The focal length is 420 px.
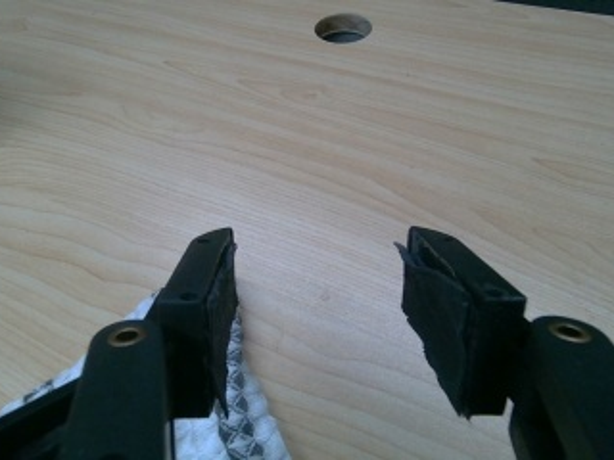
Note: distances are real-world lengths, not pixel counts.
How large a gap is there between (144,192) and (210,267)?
0.202 meters

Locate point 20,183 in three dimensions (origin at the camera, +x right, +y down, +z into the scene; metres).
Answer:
(-0.197, -0.032, 0.274)

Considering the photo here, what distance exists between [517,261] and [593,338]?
0.556 feet

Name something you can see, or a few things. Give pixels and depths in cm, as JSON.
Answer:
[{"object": "cloth", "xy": [250, 422], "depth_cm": 17.0}]

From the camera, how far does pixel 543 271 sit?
22.0 centimetres

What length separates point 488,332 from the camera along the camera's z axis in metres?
0.073

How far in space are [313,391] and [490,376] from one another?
0.411ft

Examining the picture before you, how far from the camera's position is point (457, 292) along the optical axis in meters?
0.078

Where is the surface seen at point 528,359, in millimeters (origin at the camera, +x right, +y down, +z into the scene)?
(36, 21, 70)

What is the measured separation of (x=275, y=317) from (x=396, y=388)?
66 millimetres

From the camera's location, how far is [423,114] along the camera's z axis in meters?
0.295

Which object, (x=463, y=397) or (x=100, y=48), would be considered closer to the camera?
(x=463, y=397)

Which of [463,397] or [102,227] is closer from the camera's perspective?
[463,397]

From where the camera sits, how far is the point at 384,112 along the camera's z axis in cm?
29.8

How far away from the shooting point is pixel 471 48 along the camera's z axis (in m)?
0.337

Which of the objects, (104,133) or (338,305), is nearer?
(338,305)

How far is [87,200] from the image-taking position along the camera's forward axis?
26.2cm

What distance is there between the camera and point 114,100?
0.322 m
